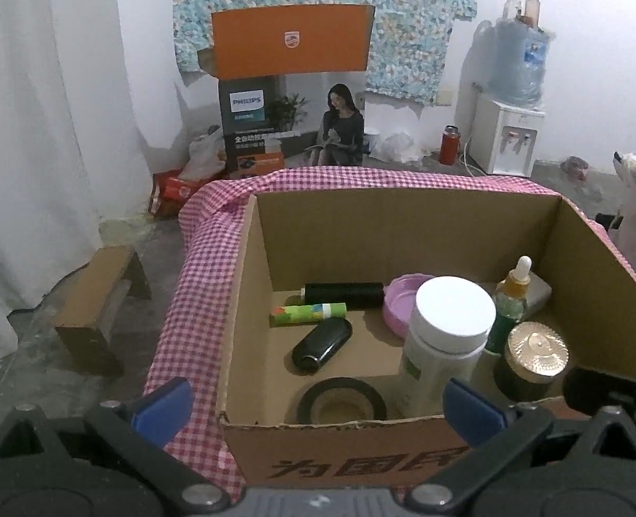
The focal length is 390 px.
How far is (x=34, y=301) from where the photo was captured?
102.3 cm

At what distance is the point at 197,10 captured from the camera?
147.1 centimetres

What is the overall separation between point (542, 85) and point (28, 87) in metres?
2.189

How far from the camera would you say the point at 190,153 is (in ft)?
5.473

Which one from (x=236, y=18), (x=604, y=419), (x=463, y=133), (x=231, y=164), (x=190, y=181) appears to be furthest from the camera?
(x=463, y=133)

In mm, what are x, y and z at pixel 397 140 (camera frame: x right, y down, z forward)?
(383, -578, 1807)

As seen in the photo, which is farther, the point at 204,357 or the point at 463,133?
the point at 463,133

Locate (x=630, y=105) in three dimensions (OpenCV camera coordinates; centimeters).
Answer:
(183.0, -95.5, 160.9)

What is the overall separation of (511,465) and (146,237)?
142.2 cm

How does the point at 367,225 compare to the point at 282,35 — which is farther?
the point at 282,35

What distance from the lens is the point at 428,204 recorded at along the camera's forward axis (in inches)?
13.80

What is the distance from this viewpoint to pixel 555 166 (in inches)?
74.68

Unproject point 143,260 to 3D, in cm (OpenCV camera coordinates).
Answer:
(-58.5, 0.0, 121.3)

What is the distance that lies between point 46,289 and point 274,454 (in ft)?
4.129

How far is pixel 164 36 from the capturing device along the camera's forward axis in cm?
140.0

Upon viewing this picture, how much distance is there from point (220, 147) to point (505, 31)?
1367mm

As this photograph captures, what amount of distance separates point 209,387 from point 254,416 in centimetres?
7.7

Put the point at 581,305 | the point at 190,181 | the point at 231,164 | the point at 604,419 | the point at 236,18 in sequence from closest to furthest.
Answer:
the point at 604,419, the point at 581,305, the point at 236,18, the point at 231,164, the point at 190,181

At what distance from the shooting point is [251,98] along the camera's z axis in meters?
1.088

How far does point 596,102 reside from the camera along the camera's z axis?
5.385 feet

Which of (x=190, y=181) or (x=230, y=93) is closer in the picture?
(x=230, y=93)

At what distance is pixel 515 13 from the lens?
4.395ft

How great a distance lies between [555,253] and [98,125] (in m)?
1.431
